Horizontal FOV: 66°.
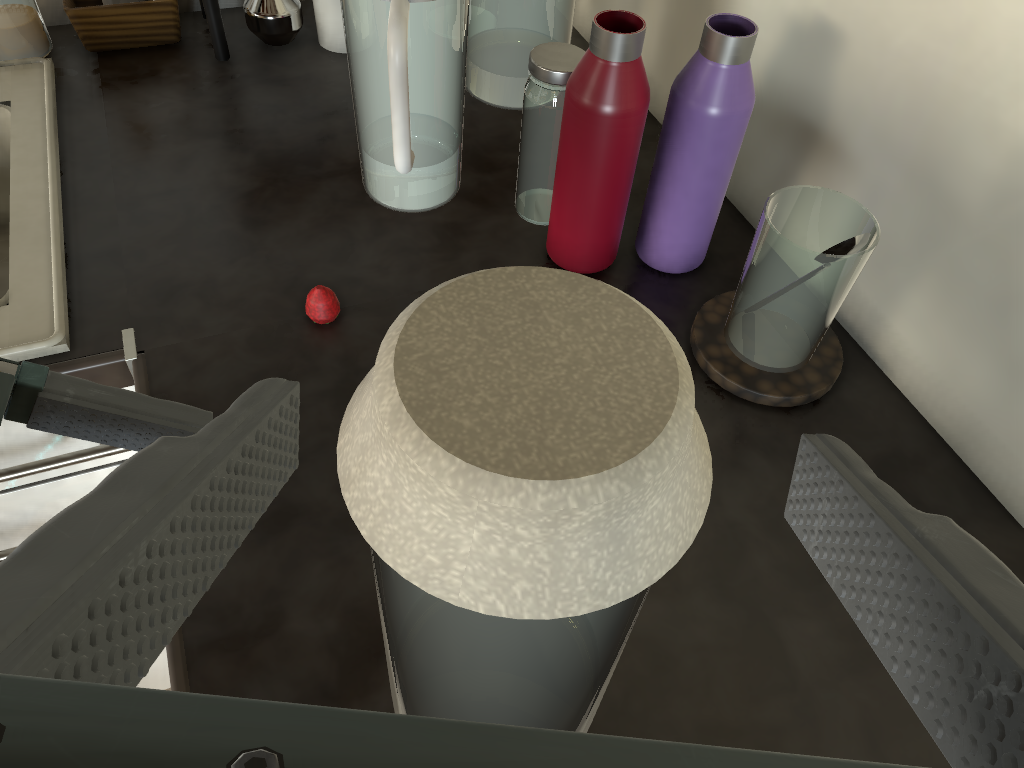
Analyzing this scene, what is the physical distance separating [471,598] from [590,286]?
124 mm

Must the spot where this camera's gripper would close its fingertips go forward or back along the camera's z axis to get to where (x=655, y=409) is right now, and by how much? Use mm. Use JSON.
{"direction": "forward", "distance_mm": 60}

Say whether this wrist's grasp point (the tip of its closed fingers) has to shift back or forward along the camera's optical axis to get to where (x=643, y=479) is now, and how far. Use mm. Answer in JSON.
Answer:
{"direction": "forward", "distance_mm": 48}

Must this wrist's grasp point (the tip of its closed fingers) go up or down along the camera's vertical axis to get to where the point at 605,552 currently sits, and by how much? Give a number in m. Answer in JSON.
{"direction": "down", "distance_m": 0.039}

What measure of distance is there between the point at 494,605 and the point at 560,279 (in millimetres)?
124

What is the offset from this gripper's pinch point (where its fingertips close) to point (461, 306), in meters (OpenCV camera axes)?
(-0.028, -0.046, 0.087)

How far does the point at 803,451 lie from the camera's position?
0.201m

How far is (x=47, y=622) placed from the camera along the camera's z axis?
3.96 inches

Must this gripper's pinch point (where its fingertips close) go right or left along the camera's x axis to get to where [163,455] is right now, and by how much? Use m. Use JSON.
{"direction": "left", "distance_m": 0.075}

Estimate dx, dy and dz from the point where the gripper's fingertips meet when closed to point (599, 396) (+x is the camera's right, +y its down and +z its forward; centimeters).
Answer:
(2.1, -1.3, 6.3)

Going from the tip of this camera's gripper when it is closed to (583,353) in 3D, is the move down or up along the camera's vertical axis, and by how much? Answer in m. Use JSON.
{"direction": "up", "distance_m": 0.028}

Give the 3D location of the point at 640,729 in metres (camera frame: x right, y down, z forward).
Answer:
(0.081, 0.219, 0.503)

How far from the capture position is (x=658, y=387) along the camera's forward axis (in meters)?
0.274

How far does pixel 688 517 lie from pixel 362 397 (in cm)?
12.9

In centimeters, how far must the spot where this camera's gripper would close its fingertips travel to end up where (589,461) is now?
4.8

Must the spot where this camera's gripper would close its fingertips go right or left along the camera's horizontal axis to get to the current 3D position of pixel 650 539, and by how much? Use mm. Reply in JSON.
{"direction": "right", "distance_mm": 39}

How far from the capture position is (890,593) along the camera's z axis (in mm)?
150

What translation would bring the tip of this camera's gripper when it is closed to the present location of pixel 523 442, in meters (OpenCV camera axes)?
(-0.005, 0.002, 0.048)

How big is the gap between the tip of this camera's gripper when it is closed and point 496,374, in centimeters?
7.1

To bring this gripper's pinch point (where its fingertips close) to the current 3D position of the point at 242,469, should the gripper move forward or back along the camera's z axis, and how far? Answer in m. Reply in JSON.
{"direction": "back", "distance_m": 0.043}
